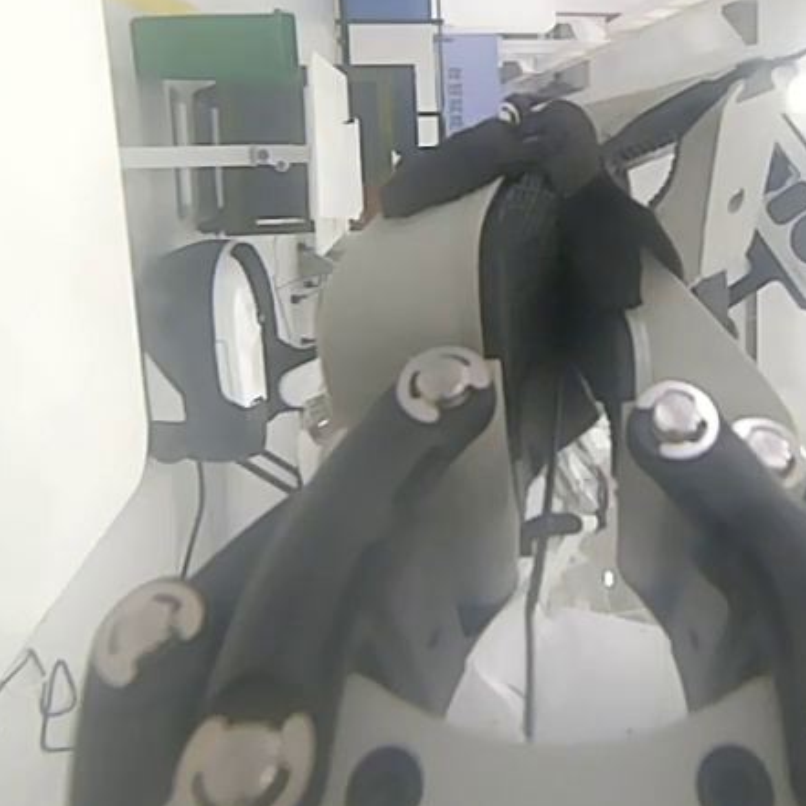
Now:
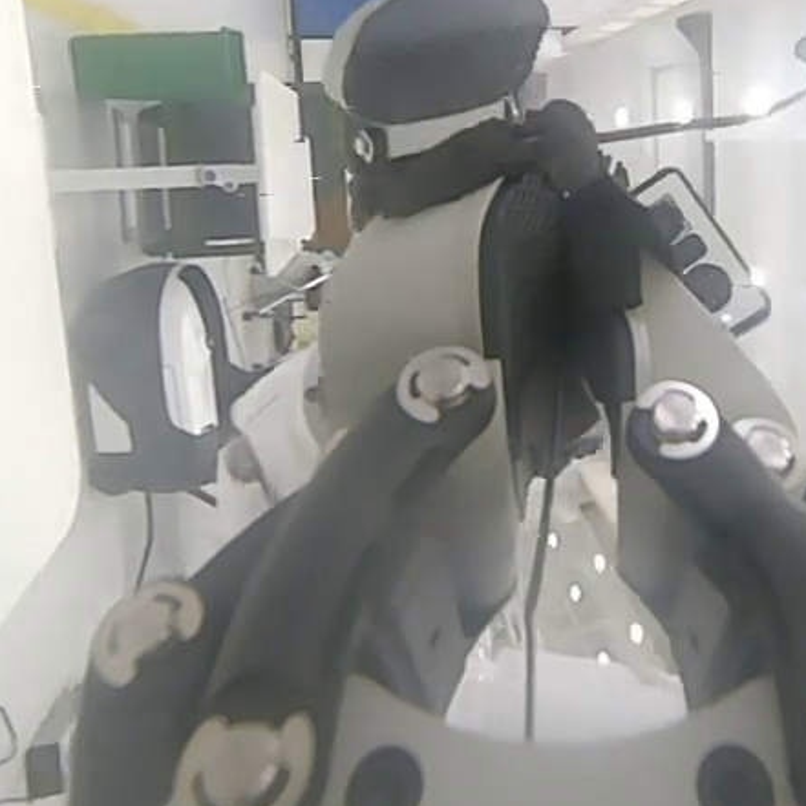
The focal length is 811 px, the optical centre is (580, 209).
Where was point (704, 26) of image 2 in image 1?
[750, 14]
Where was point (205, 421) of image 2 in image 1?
[255, 394]
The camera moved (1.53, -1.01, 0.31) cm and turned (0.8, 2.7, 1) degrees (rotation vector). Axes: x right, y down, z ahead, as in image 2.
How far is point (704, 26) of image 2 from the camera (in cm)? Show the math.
Same point in image 1: (750, 14)
Lens distortion: small
Corrected for the turn = (750, 14) rotated by (-0.8, -2.7, -1) degrees = (707, 25)
Shift in x = 707 - 704 = 3 px, too small to triangulate
Depth: about 627.0 cm
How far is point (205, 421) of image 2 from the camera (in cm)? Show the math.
Same point in image 1: (255, 394)
Lens distortion: small
Corrected for the turn = (255, 394) rotated by (-0.8, -2.7, -1) degrees = (212, 416)
Shift in x = 212 - 205 = 7 px, too small to triangulate
Depth: about 224.8 cm
